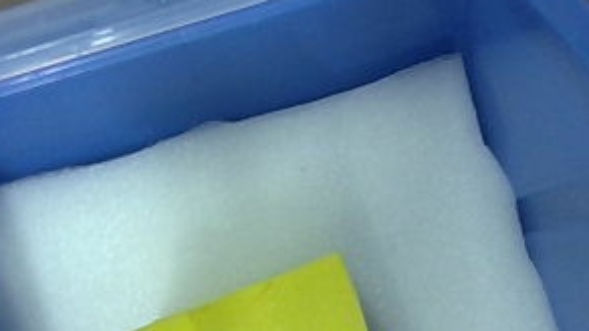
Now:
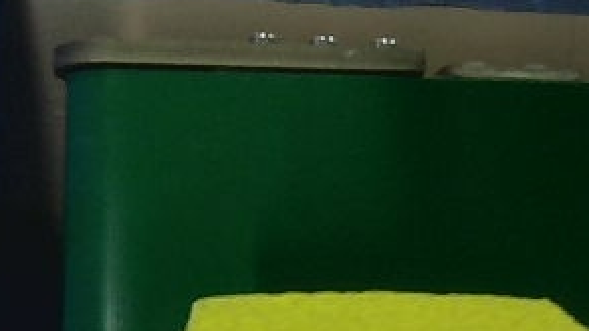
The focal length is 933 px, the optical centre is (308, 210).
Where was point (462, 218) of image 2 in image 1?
out of view
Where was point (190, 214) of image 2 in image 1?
out of view
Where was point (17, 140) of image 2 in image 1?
hidden
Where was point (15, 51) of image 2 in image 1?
hidden
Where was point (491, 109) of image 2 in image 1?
out of view
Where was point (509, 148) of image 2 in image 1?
out of view
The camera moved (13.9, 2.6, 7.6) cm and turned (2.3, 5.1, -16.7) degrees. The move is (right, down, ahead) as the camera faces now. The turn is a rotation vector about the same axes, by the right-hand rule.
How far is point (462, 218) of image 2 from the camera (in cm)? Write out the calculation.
Same point in image 1: out of view, so can't triangulate
Estimated depth ≈ 20.8 cm
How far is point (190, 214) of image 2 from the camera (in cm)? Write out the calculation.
Same point in image 1: out of view, so can't triangulate
Estimated depth ≈ 20.0 cm
